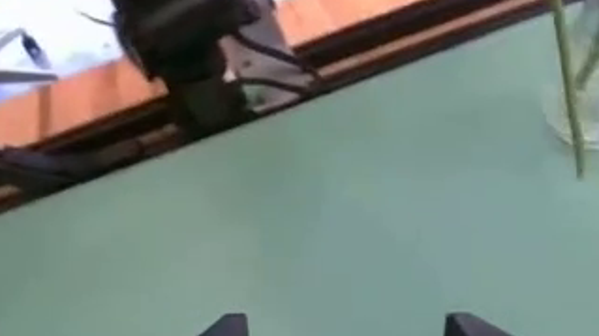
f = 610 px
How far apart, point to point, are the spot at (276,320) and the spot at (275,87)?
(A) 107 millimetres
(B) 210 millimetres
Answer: (B) 210 millimetres
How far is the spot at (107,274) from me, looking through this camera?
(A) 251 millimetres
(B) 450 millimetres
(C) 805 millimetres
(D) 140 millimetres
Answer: (B) 450 millimetres
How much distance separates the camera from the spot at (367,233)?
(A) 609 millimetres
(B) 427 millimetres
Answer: (B) 427 millimetres
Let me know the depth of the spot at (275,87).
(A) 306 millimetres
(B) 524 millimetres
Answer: (B) 524 millimetres
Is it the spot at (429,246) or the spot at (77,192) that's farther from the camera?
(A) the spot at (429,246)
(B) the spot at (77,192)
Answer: (B) the spot at (77,192)
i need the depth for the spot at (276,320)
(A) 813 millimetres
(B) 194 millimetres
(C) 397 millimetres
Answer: (C) 397 millimetres
